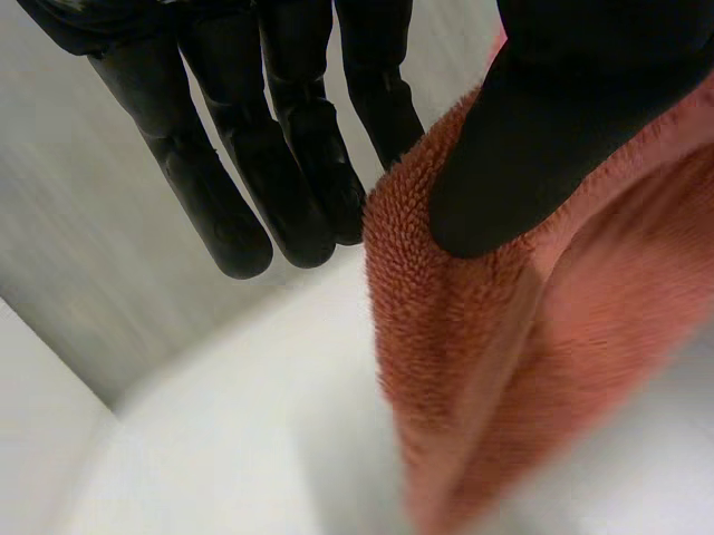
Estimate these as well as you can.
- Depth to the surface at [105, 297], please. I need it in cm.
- 57.1cm
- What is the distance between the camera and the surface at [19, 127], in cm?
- 50.6cm
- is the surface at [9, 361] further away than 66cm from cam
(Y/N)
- N
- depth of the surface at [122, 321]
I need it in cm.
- 58.3cm
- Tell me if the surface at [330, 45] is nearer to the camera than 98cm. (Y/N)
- Y
